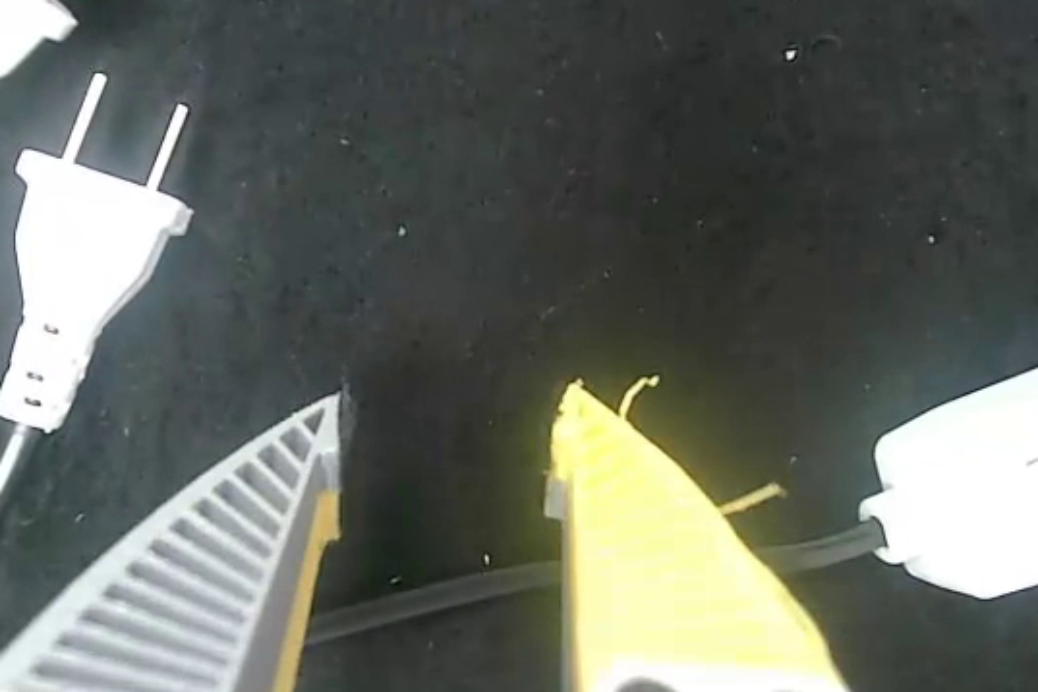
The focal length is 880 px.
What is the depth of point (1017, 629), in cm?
16.4
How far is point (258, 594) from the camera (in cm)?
9.0
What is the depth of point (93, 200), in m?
0.132
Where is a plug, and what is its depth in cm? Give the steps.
Location: (975, 515)
Edge pixels: (968, 395), (968, 594)
Span in the image = 594 - 395 = 199 px
Physical span ≈ 3.5 cm
Distance from the camera = focal length · physical span / span in the image = 880 · 3.5 / 199 = 15.5 cm
